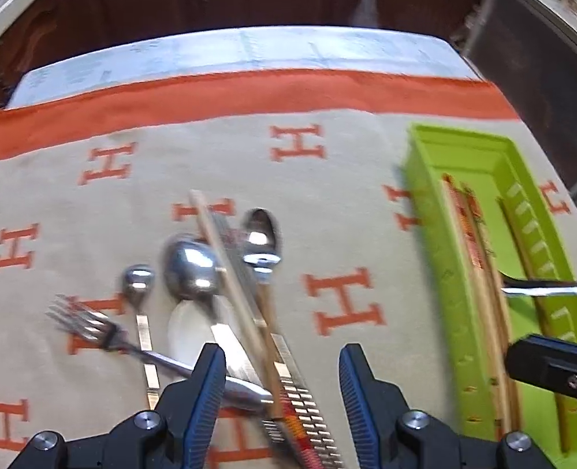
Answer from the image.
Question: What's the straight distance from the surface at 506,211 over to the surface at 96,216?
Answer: ~35.1 cm

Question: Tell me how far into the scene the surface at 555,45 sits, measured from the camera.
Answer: ~52.8 cm

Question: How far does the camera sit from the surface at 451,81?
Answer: ~38.6 cm

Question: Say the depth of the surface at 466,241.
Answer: ~24.4 cm

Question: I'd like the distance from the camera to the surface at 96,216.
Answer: ~25.0 cm

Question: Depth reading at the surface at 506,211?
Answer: ~28.1 cm

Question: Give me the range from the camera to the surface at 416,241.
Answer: ~26.0 cm

